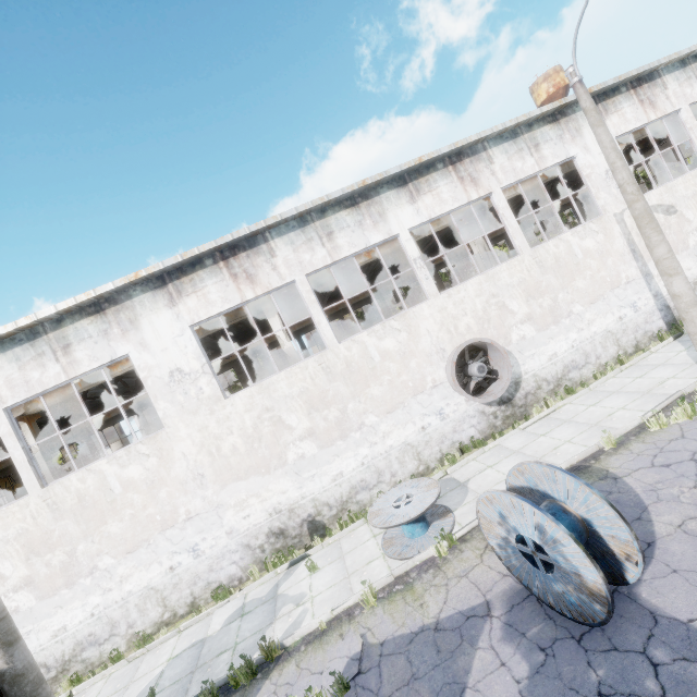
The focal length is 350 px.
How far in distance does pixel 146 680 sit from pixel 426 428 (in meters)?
9.97

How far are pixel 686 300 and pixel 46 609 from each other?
19239 mm

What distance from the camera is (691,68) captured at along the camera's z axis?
15.0m

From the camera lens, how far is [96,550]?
33.9 feet

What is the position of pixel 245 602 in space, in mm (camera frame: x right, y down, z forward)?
(-2879, 7114, 9750)

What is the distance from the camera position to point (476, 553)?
24.2ft

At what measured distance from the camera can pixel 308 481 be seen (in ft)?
37.3

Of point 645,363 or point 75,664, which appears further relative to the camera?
point 645,363

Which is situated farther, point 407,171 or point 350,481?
point 407,171

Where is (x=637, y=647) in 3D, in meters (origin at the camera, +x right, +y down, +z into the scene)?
(3.71, 3.84, 4.47)

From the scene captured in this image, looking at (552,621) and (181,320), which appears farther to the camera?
(181,320)

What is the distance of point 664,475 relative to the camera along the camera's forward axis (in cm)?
699

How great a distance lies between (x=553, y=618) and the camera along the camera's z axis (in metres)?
5.33

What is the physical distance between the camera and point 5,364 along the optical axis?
1036 centimetres

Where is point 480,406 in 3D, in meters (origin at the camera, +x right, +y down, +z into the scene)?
(4.72, 2.08, 12.43)

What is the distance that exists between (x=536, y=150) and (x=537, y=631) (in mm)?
15234

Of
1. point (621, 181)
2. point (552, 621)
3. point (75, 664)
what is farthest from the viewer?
point (75, 664)

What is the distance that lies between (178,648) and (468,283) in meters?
14.0

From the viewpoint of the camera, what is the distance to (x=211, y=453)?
11000mm

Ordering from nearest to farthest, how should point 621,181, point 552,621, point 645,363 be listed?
point 552,621, point 621,181, point 645,363

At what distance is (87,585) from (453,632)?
34.8ft

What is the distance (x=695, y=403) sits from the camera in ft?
28.7

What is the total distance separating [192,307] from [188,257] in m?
1.57
